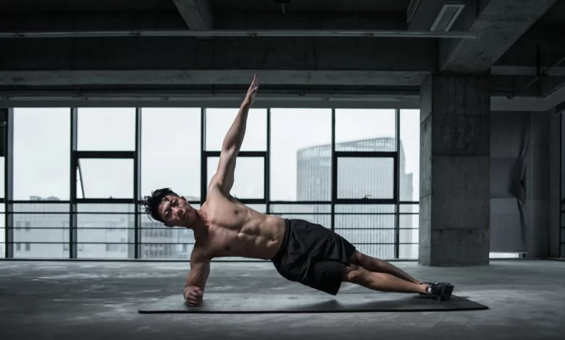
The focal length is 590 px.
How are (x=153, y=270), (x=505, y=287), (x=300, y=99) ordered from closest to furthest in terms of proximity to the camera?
(x=505, y=287) → (x=153, y=270) → (x=300, y=99)

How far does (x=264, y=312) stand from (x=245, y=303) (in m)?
0.34

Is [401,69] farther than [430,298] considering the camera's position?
Yes

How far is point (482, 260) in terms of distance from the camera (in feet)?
26.4

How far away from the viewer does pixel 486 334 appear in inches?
106

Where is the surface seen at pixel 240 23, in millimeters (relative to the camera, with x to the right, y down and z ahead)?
(-558, -1930, 7781)

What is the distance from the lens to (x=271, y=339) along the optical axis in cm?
258

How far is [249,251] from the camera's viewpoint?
360 centimetres

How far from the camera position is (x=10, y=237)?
35.9 feet

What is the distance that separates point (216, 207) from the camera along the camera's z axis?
3.63 m

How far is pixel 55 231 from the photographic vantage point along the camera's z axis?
10961mm

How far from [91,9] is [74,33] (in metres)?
1.49

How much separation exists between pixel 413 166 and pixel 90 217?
19.6ft

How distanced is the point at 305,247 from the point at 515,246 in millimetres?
8408

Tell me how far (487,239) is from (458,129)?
156cm

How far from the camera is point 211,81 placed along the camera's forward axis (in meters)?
8.61

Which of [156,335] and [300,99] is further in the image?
[300,99]

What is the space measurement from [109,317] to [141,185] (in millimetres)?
7783

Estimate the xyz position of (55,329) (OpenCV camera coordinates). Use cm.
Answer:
(-112, 79, 292)

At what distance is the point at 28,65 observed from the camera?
8.20 metres

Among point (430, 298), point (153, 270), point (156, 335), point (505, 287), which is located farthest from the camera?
point (153, 270)

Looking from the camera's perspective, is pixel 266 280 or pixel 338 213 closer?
pixel 266 280

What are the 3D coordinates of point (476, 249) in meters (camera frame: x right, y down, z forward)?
(2.62, 1.07, 7.99)
